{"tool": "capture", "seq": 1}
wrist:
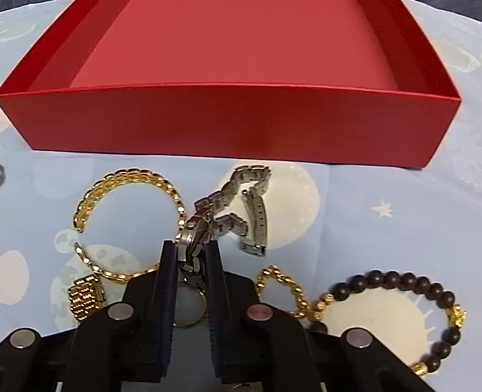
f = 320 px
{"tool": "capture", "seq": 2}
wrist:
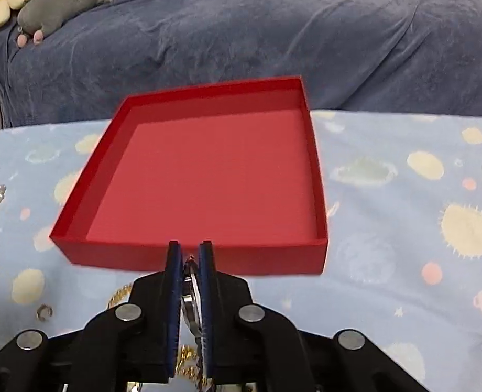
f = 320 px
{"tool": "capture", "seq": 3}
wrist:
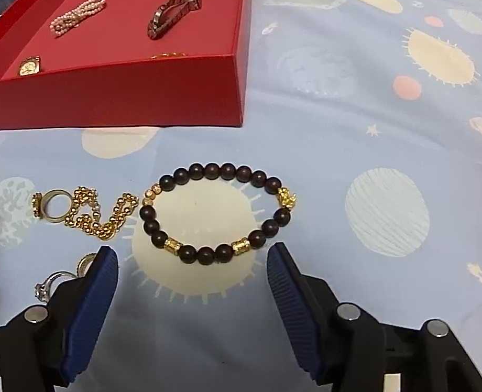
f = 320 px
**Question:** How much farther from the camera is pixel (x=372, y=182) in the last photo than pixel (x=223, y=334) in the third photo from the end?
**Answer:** 7.9 centimetres

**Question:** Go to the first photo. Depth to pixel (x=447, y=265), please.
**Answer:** roughly 12.9 centimetres

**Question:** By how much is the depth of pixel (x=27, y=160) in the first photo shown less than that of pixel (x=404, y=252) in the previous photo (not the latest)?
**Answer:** 8.7 centimetres

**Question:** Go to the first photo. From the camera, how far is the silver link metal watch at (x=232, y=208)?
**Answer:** roughly 15.0 centimetres

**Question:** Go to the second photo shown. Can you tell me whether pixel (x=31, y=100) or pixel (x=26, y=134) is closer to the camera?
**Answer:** pixel (x=26, y=134)

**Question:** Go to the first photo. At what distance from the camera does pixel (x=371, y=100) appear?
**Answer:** roughly 12.2 centimetres

